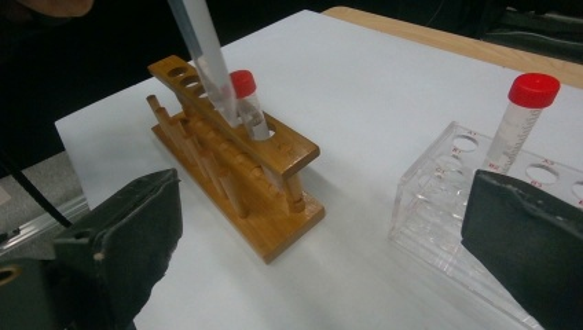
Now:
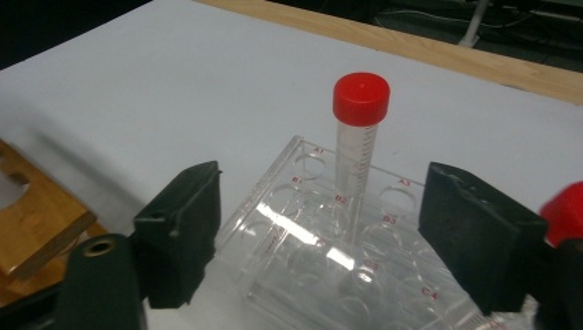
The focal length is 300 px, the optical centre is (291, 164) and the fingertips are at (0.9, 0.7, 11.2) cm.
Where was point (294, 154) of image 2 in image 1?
[452, 134]
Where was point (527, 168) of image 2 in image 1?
out of view
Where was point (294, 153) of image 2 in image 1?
[452, 133]
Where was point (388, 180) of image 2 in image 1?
[532, 160]
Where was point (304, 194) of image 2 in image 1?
[461, 161]
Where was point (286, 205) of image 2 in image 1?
[444, 168]
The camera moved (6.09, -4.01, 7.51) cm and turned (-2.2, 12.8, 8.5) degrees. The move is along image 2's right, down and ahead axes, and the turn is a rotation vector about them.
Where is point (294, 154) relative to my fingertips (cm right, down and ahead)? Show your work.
In image 1: (452, 134)
Lens distortion: small
Without the rotation = (452, 134) rotated by (2.2, -12.8, -8.5) degrees = (368, 108)
Parallax in x = 368 - 294 = 74 px
Pixels from centre = 368 - 291 = 77 px
Depth = (focal length * move right - pixels from centre * move ahead) / parallax = (300 * 6.09 - 77 * 7.51) / 74 = (1827 - 578.27) / 74 = 1248.73 / 74 = 16.9 cm
Right of the camera = (x - centre x) * depth / focal length = (294 - 291) * 16.9 / 300 = 0.2 cm
Down from the camera = (y - centre y) * depth / focal length = (154 - 164) * 16.9 / 300 = -0.6 cm
From the fingertips = (right, down, depth) - fingertips = (0.2, -0.6, 16.9) - (0.9, 0.7, 11.2) = (-0.7, -1.3, 5.7) cm
Would the fingertips close on that exact spot? no
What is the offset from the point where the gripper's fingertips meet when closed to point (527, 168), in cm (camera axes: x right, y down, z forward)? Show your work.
In image 1: out of view, so can't triangulate
Depth ≈ 23.6 cm
Right of the camera ≈ 18.8 cm
Down from the camera ≈ 0.3 cm
From the fingertips = (right, down, depth) - fingertips = (18.8, 0.3, 23.6) - (0.9, 0.7, 11.2) = (17.9, -0.4, 12.4) cm
Would the fingertips close on that exact spot? no
